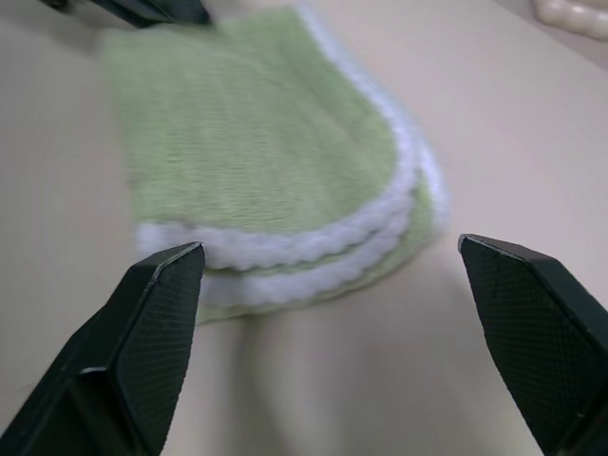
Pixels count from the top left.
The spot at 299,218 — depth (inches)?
5.2 inches
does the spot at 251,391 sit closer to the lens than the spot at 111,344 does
no
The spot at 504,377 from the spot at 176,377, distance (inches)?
2.8 inches
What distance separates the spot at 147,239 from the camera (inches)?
4.6 inches
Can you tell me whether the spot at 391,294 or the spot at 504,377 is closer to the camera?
the spot at 504,377
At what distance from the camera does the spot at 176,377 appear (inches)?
3.1 inches
